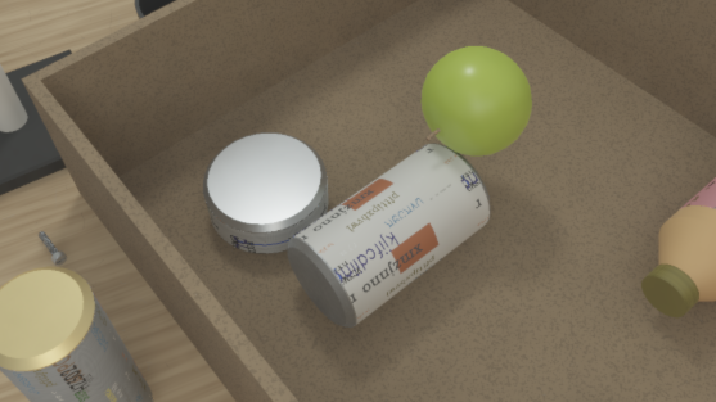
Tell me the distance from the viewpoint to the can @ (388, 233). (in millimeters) It's about 453 mm away.
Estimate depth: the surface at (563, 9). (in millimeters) It's roughly 620 mm from the lens.
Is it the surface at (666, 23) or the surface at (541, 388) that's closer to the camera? The surface at (541, 388), by the look of it.
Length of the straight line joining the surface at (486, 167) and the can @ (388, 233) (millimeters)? 138 mm or so.
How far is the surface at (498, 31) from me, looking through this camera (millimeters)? 643 mm, roughly.
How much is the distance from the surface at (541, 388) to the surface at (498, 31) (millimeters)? They're about 314 mm apart.
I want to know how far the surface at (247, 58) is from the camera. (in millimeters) Roughly 567 mm.
